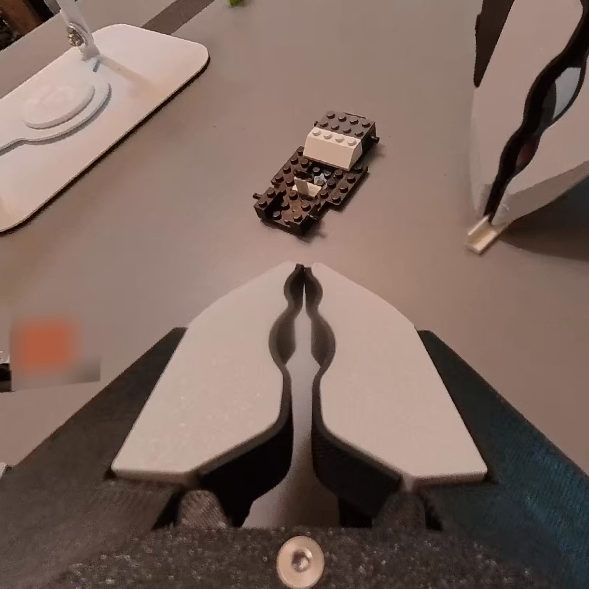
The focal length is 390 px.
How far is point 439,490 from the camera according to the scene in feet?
0.200

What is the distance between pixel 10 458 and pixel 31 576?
0.567 feet

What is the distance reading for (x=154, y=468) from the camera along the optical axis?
6.4 centimetres

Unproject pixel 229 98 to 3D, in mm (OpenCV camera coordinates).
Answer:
(-47, -147, 294)

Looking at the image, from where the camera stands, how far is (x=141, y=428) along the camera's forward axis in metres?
0.071

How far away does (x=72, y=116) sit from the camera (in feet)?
1.034

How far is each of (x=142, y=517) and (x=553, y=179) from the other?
176 mm

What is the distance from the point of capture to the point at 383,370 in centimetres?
8.3

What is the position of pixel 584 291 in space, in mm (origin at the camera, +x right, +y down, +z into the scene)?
(125, -1, 161)

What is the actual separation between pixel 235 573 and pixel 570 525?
0.160 ft

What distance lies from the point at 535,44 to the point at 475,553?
0.175 metres

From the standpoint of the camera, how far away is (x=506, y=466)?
6.4cm

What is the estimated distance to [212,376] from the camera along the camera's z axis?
0.268 feet

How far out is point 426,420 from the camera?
0.235 ft

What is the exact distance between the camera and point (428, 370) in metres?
0.083

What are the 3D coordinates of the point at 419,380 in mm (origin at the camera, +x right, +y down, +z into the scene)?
(27, 18, 81)
